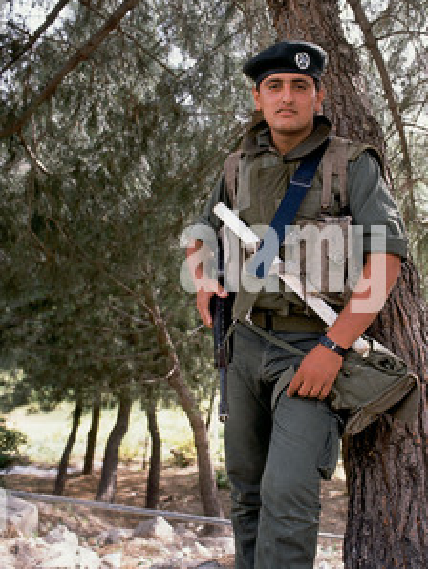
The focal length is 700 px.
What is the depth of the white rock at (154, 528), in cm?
621.1
